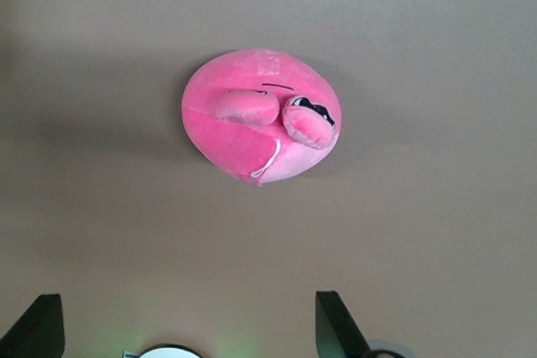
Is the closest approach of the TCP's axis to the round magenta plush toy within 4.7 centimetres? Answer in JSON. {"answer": false}
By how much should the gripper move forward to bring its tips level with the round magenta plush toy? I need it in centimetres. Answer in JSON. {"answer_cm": 23.3}
